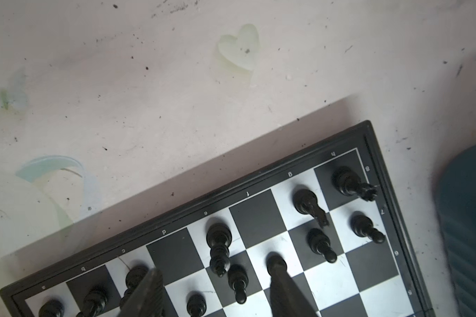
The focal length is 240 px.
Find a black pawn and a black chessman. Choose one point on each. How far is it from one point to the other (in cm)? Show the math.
Black pawn: at (360, 222), depth ≈ 18.0 cm
Black chessman: at (348, 183), depth ≈ 17.2 cm
Offset across the image ≈ 3.2 cm
Depth offset = 18.0 - 17.2 = 0.8 cm
Distance = √(offset across the image² + depth offset²) = √(3.2² + 0.8²) = 3.3 cm
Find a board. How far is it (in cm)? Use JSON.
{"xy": [364, 292], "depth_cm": 19.3}
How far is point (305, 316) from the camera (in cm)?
6.9
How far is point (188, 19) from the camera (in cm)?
18.8
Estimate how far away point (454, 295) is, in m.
0.22
